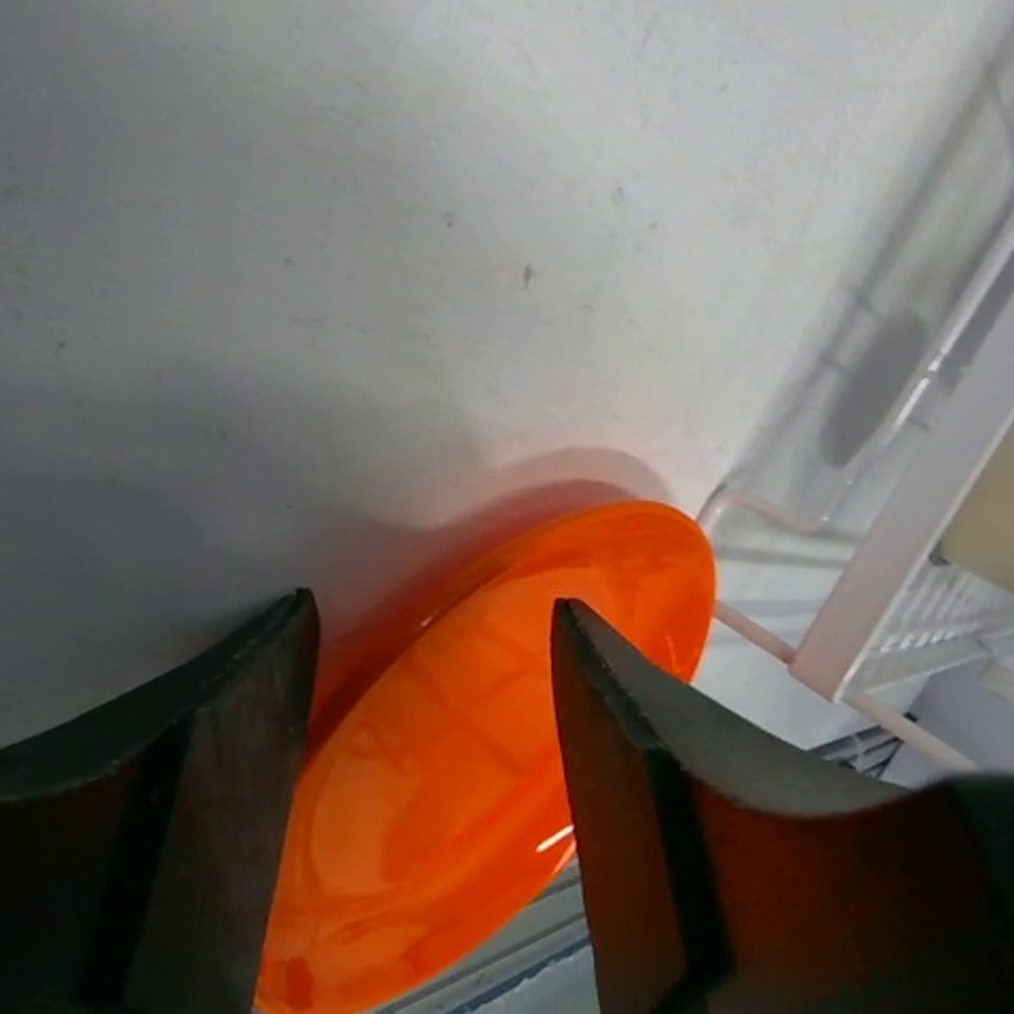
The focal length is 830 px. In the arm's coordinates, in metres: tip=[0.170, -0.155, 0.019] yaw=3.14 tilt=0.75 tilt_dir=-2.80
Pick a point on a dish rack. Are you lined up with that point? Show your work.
Dish rack: pixel (846, 512)
Where the gripper would land, going straight down: (376, 567)
Gap right in the picture ≈ 0.220 m
Gap up in the picture ≈ -0.094 m (measured parallel to the ground, though from here the point appears above the landing spot)
Picture right, in the arm's axes = (cos(yaw), sin(yaw)) = (cos(3.14), sin(3.14)) = (-1.000, 0.002)
Picture up, in the arm's axes = (-sin(yaw), cos(yaw)) = (-0.002, -1.000)
Move = gap right × picture right + gap up × picture up = 0.220 × (-1.000, 0.002) + (-0.094) × (-0.002, -1.000) = (-0.220, 0.094) m
Goal = tip + move = (0.170, -0.155) + (-0.220, 0.094) = (-0.050, -0.061) m
Distance to move = √((-0.220)² + 0.094²) = 0.239 m
Lined up (within 0.02 m)? 0.239 ≥ 0.02, so no
